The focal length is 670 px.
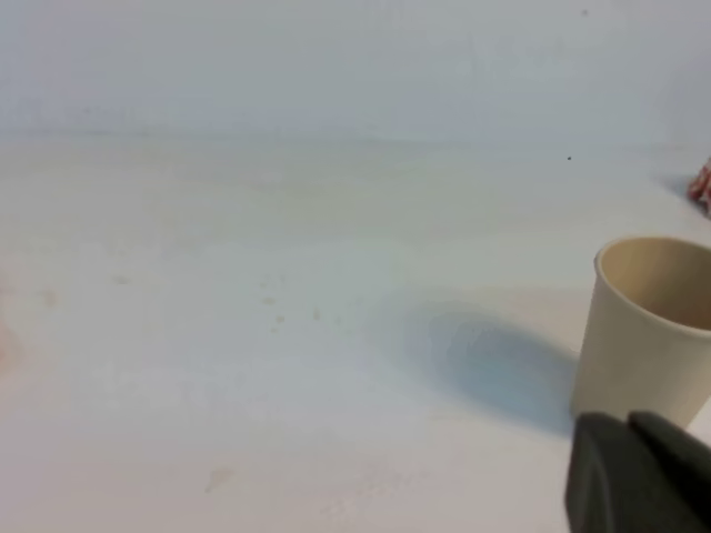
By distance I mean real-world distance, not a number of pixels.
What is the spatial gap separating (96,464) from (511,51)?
453mm

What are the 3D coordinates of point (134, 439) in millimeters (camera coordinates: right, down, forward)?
(-99, 73, 323)

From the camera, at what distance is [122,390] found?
346mm

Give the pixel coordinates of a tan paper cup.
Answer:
[650,329]

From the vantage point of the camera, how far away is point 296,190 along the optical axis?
52.3 centimetres

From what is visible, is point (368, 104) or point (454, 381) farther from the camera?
point (368, 104)

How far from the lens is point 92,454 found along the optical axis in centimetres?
31.4

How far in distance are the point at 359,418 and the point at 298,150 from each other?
298 millimetres

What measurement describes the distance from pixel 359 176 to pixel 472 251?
0.125 meters

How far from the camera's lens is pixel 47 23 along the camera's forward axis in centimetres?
51.7

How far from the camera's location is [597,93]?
594 millimetres

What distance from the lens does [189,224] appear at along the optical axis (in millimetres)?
473

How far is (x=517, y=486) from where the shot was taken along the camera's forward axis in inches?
12.98

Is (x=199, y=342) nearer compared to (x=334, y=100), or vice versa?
(x=199, y=342)

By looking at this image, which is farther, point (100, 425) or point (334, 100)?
point (334, 100)

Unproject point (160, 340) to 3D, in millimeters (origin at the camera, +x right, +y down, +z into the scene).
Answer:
(-102, 30, 378)

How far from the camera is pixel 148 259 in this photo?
436 mm

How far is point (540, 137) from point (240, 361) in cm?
38.8
